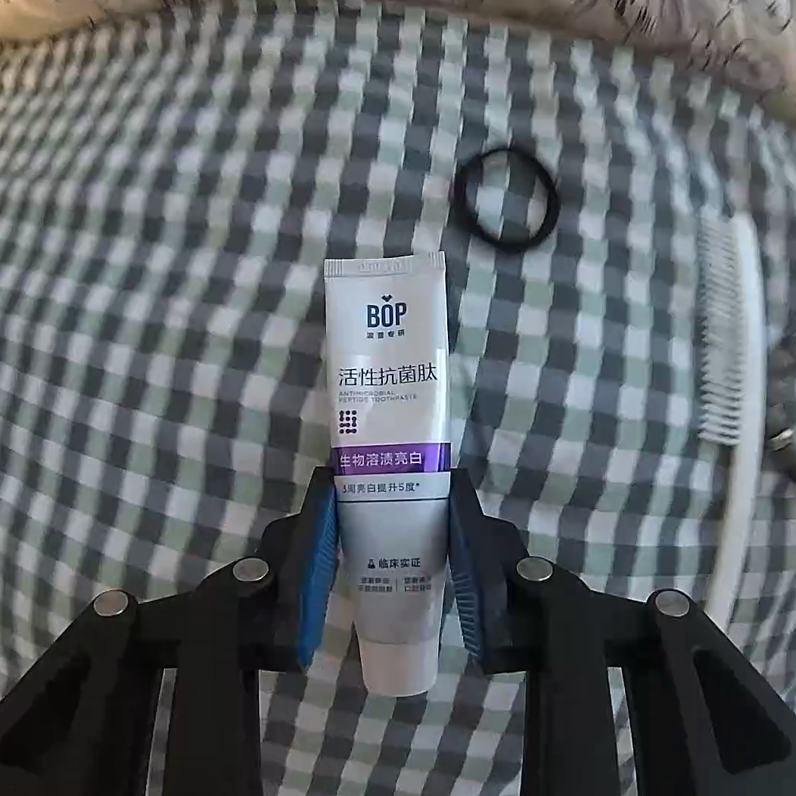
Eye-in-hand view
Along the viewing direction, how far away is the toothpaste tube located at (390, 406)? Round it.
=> 0.12 m.
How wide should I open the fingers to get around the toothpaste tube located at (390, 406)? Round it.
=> 0.03 m.
